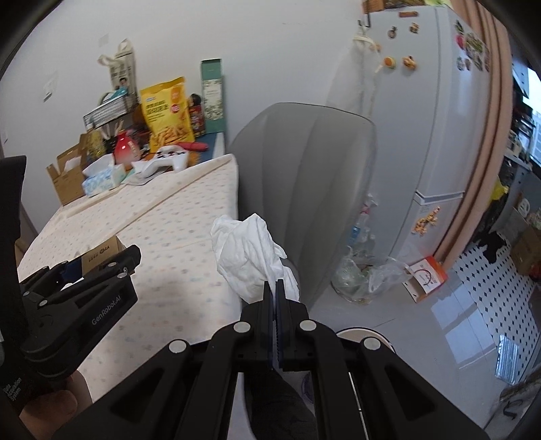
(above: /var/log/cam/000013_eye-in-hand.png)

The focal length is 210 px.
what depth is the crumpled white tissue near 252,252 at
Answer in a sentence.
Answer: The camera is 5.4 inches from the crumpled white tissue near 252,252.
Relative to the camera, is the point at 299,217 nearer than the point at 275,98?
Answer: Yep
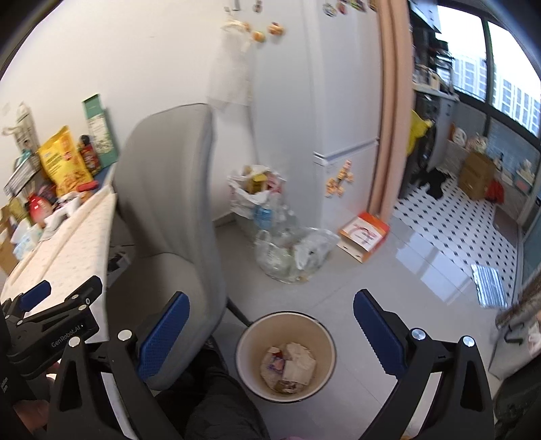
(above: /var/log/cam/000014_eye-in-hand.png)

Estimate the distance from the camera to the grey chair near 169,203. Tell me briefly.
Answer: 21.4 inches, roughly.
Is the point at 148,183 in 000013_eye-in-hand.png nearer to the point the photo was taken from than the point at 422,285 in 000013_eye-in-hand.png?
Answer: Yep
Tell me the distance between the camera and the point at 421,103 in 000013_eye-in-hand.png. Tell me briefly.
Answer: Around 20.7 inches.
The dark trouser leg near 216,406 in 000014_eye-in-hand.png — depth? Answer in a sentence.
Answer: Its depth is about 12.3 inches.
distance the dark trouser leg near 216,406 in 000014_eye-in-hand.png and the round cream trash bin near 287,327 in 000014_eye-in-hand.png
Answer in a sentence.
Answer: I get 12.0 inches.
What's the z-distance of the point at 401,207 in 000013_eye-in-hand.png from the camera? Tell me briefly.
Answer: Around 32.7 inches.
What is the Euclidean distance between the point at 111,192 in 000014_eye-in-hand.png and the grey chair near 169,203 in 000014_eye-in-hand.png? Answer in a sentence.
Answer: I'd say 7.2 inches.
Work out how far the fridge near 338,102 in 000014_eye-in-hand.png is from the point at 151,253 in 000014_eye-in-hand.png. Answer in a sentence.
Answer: My estimate is 35.4 inches.
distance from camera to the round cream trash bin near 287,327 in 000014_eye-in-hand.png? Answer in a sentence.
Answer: It's roughly 21.7 inches from the lens.
